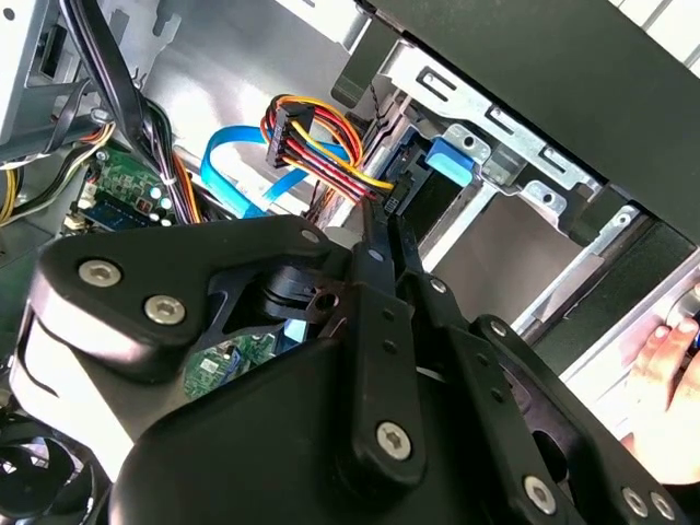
Estimate depth: the point at <511, 119>.
0.132 m

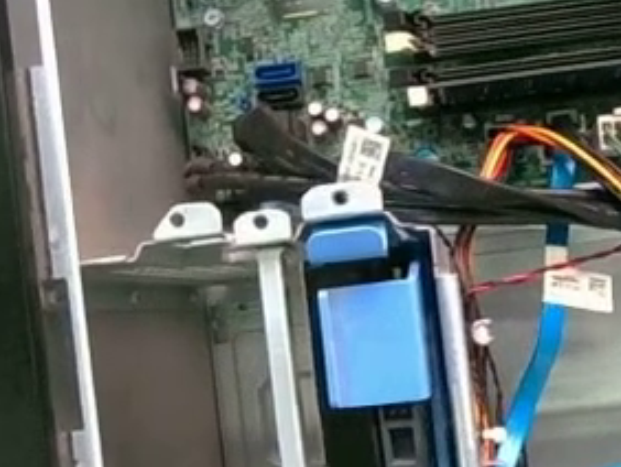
Estimate depth: the point at <122, 384>.
0.263 m

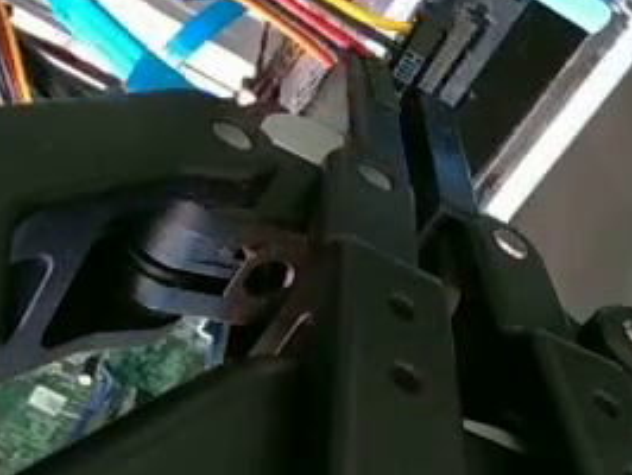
Estimate depth: the point at <60, 331>.
0.109 m

